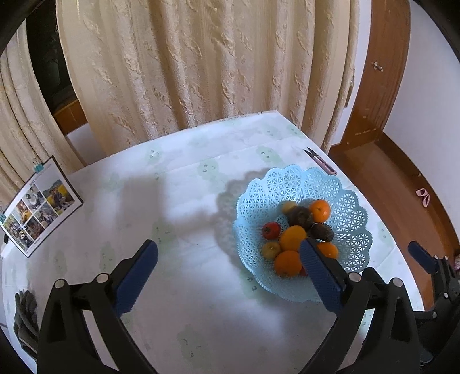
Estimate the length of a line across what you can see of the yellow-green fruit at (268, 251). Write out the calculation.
Real size ~ 2.8 cm
Edge pixels: (263, 257), (278, 242)
Size in the image = sqrt((278 - 263)**2 + (257 - 242)**2) = 21 px
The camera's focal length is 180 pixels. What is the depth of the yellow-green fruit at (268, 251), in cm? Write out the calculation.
Distance = focal length * real size / size in the image = 180 * 2.8 / 21 = 24.0 cm
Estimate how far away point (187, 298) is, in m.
0.215
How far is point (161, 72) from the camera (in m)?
0.499
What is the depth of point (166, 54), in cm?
41.9
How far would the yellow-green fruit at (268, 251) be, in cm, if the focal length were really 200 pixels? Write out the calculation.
Distance = focal length * real size / size in the image = 200 * 2.8 / 21 = 26.7 cm
